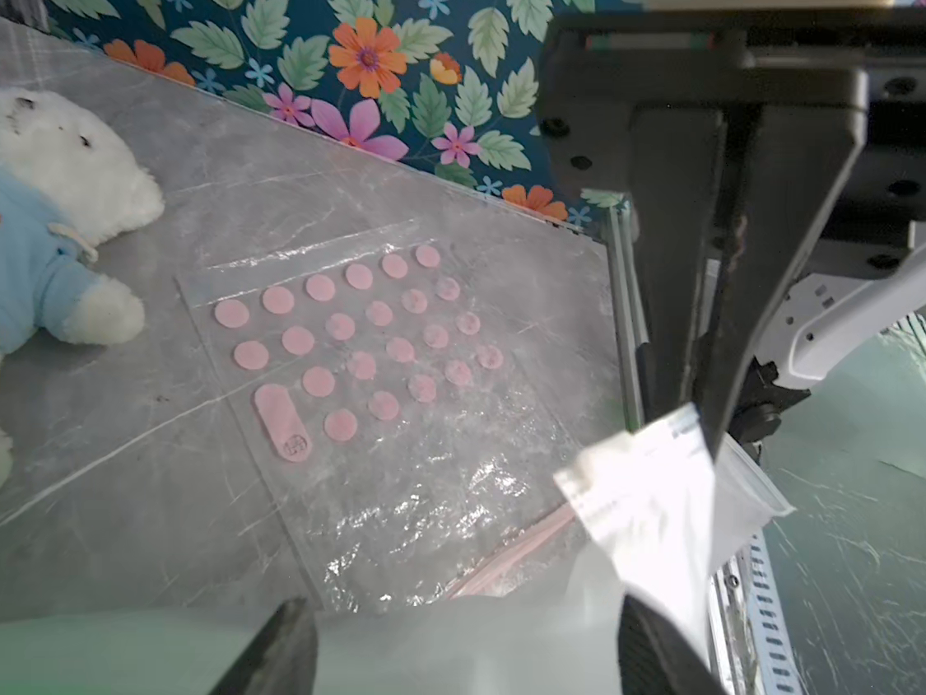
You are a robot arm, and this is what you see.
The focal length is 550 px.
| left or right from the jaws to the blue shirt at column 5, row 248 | Left. |
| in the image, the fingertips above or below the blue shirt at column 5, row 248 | Below. |
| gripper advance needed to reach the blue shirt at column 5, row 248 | 10 in. |
